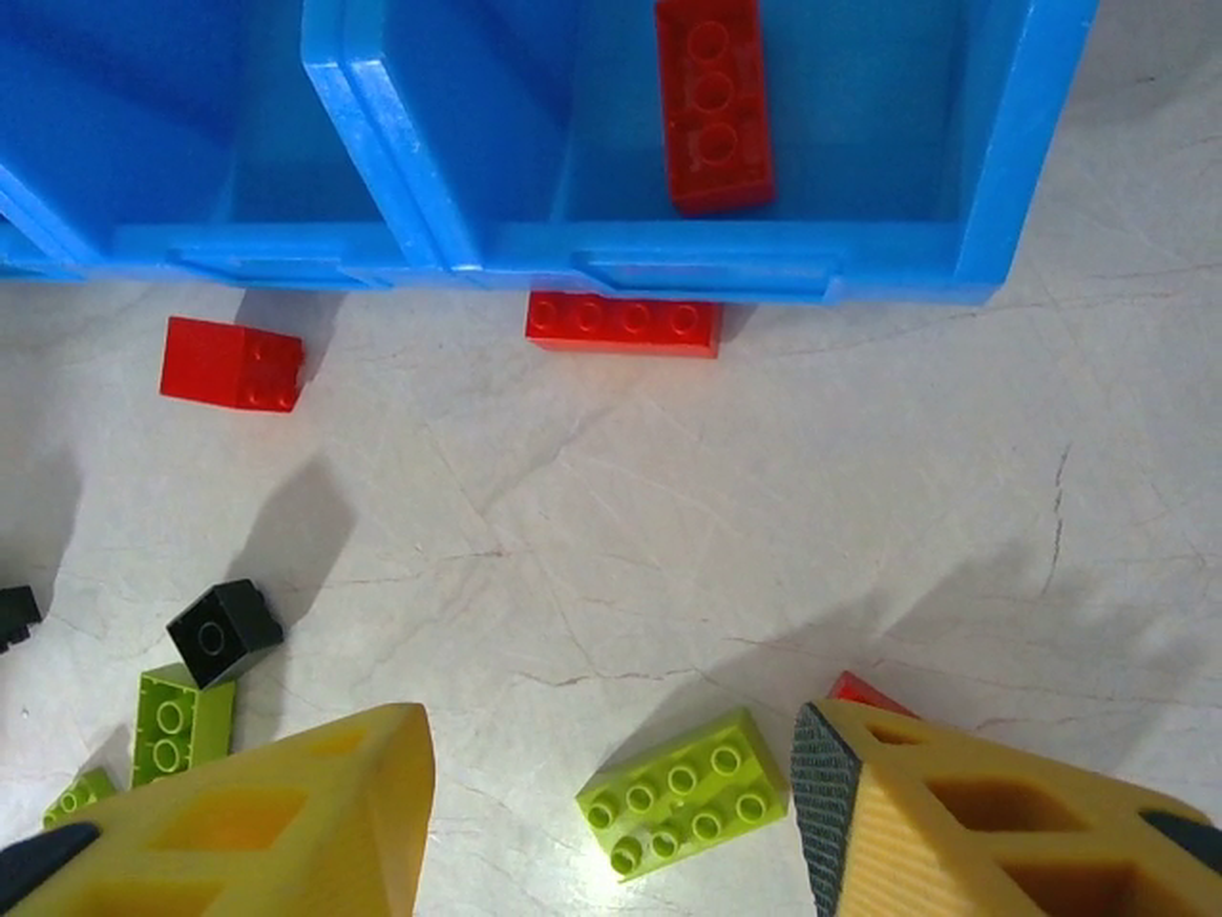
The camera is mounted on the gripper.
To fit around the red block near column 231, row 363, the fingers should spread 3.2 cm.
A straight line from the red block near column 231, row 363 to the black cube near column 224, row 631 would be 10.5 cm long.
